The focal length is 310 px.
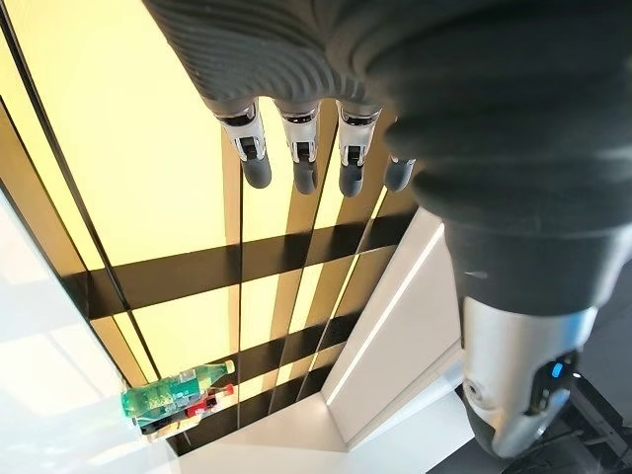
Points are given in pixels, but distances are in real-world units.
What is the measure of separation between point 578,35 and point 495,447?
0.354ft

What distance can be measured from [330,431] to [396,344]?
0.70 metres

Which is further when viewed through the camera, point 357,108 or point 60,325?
point 60,325

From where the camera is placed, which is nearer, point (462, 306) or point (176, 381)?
point (462, 306)

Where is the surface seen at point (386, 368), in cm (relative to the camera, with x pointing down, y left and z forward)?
(38.3, -21.7, 102.7)

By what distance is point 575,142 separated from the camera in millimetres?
46

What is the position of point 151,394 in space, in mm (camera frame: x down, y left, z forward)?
(305, 366, 673)

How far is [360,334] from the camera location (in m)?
1.10

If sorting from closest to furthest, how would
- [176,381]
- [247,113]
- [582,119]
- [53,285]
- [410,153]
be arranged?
[582,119] → [410,153] → [247,113] → [53,285] → [176,381]

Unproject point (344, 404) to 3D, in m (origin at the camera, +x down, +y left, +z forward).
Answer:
(0.650, -0.099, 1.333)

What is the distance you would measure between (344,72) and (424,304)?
83.7 cm

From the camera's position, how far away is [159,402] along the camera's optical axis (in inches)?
26.57

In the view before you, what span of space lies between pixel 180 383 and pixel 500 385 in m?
0.77

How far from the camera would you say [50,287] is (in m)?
0.37

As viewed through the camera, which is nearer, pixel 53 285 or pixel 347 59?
pixel 347 59

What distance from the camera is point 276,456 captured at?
1304 millimetres

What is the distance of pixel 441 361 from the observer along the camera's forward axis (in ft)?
2.68

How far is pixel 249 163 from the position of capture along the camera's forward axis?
5.97 inches

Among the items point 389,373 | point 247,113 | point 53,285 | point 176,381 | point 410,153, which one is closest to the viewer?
point 410,153

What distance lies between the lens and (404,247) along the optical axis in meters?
0.87

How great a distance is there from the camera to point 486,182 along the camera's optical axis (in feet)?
0.18

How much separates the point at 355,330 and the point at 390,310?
225 mm

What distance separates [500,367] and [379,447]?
153.5 cm
